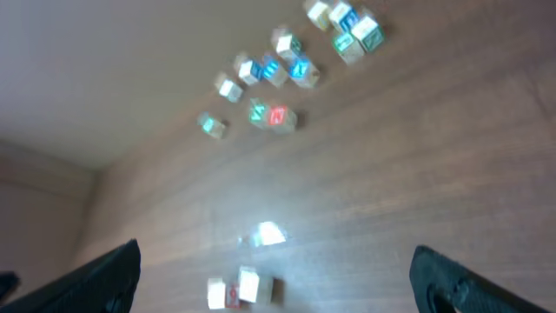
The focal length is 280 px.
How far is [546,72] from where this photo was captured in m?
0.255

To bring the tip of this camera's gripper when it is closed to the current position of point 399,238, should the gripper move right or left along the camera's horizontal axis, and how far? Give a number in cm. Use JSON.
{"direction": "right", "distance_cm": 12.5}

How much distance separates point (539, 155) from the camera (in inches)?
9.32

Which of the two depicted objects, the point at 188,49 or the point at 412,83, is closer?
the point at 412,83

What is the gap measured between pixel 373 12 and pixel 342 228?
0.325m

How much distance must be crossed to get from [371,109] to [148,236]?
1.687ft

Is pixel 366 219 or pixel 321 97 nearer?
pixel 366 219

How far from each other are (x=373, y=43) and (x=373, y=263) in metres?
0.288

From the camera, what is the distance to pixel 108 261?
0.254ft

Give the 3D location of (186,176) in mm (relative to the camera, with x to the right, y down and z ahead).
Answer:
(-186, 45, 591)

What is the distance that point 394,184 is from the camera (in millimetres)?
306

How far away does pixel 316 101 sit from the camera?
43.1cm

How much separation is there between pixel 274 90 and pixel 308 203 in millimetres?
234

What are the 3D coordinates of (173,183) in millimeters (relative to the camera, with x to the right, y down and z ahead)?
(-223, 60, 616)

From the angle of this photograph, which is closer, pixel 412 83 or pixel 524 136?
pixel 524 136

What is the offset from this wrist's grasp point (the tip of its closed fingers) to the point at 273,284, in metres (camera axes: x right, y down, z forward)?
(-0.002, 0.129, 0.261)

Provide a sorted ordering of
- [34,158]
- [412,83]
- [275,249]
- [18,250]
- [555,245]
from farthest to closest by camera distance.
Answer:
[34,158] → [18,250] → [275,249] → [412,83] → [555,245]

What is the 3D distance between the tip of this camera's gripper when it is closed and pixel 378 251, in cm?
23.2

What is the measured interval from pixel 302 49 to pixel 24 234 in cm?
90.5

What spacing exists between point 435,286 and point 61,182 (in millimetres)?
1100

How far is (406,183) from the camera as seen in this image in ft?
0.979

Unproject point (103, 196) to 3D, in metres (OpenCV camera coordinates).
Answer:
(-0.526, 0.127, 0.858)

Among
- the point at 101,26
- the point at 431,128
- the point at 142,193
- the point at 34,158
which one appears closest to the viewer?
the point at 431,128

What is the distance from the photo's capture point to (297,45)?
0.500 m

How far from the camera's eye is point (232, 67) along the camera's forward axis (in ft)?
2.034

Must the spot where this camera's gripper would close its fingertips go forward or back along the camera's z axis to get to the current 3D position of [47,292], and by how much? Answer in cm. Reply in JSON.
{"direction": "back", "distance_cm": 3.4}

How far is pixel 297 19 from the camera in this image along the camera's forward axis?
1.730ft
